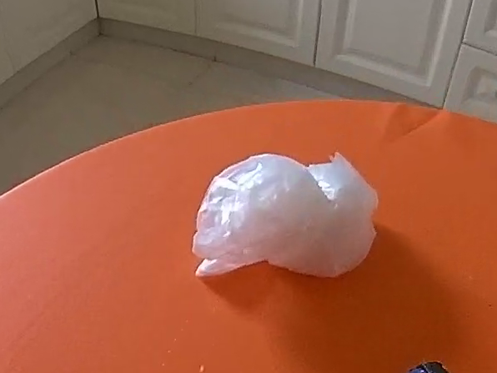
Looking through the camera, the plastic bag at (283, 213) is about 19.1 cm away.
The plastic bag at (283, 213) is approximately 4.2 cm in width.
